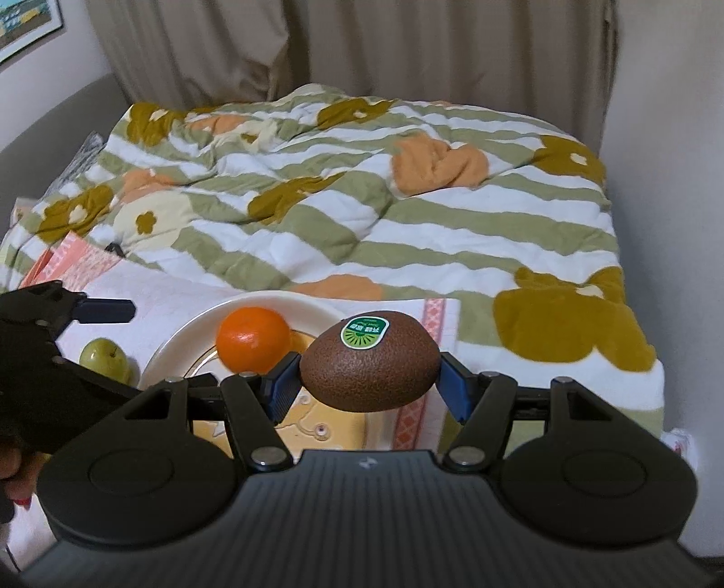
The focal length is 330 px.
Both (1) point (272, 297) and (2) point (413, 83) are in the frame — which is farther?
(2) point (413, 83)

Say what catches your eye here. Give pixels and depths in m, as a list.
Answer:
- cream plate (181, 344): 0.249 m
- brown kiwi (369, 362): 0.117 m
- orange (254, 339): 0.222 m
- rumpled striped flowered quilt (362, 204): 0.640 m
- green apple (105, 358): 0.228 m

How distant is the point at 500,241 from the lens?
22.23 inches

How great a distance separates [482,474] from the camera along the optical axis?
0.052 metres

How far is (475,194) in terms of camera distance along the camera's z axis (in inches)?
25.98

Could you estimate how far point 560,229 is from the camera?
55.0 centimetres

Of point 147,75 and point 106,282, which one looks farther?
point 147,75

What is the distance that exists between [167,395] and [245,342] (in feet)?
0.482

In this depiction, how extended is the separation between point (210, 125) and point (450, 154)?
2.557ft

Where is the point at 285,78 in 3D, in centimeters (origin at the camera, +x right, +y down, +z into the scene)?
(-31.3, -77.7, 112.1)

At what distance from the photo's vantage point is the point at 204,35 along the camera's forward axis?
95.6cm

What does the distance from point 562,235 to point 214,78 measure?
1365 mm

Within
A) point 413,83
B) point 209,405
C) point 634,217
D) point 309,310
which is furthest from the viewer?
point 413,83

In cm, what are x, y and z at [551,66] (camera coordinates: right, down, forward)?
(64.2, -73.4, 86.7)

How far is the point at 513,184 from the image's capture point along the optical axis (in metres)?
0.656

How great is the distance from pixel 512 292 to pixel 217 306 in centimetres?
35.4

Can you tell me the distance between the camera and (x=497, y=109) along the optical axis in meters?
1.067

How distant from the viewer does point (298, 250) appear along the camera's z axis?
1.833 feet
